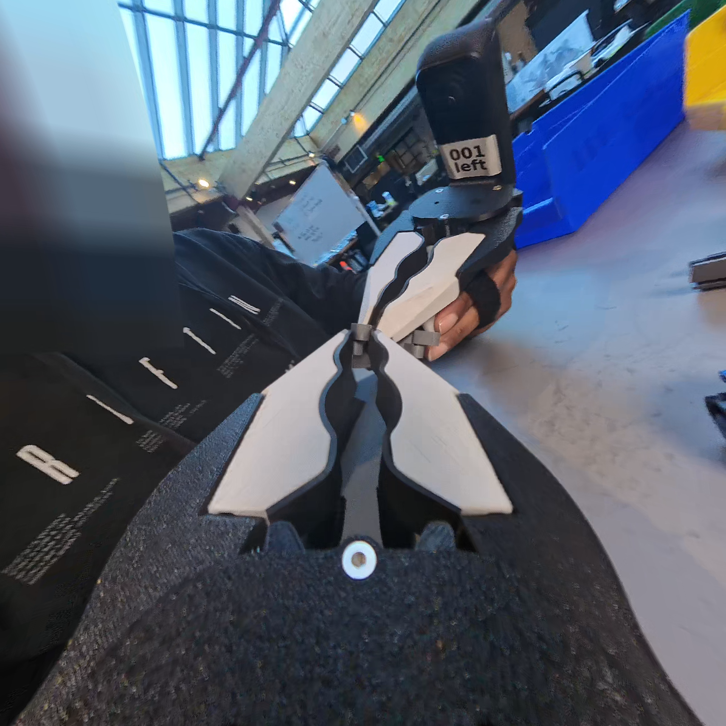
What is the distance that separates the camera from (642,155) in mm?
373

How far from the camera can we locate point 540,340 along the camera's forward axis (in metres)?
0.253

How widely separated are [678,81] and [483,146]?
0.404 m

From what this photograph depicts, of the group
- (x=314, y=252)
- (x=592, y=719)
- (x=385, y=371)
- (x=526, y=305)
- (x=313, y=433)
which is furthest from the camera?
(x=314, y=252)

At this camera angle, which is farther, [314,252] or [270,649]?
[314,252]

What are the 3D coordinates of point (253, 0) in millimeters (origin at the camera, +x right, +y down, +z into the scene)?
(-1604, -5298, 4448)

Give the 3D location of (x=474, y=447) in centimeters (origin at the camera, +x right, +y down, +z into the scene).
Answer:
(2.8, 2.1, 7.7)

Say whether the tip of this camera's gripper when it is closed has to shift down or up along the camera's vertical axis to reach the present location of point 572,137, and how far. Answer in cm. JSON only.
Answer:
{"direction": "up", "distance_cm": 22.3}

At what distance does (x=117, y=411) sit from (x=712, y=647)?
307 millimetres

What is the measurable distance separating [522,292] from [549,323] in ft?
0.283

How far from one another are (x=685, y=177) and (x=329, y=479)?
438 millimetres

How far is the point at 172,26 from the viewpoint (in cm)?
402.8

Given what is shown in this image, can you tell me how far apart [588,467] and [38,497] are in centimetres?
30.9

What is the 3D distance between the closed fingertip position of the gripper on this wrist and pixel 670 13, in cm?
75.6

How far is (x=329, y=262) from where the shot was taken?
3356 mm

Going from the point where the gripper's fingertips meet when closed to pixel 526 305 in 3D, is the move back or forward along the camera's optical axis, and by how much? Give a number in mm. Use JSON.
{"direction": "forward", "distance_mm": 156}

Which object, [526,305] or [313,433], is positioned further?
[526,305]

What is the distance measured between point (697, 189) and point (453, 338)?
0.912ft

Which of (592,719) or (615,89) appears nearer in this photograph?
(592,719)

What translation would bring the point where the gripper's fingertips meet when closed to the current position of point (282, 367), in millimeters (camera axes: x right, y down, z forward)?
(-84, 19, 163)

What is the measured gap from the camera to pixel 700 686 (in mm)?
90

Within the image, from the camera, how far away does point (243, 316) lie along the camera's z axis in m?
0.316

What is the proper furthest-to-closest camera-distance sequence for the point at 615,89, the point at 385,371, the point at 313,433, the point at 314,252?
the point at 314,252
the point at 615,89
the point at 385,371
the point at 313,433

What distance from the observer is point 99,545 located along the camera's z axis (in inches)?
7.41

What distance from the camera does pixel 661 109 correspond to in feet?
1.210

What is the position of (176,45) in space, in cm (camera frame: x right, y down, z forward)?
(-256.5, -436.7, 419.5)

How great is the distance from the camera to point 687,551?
0.111 metres
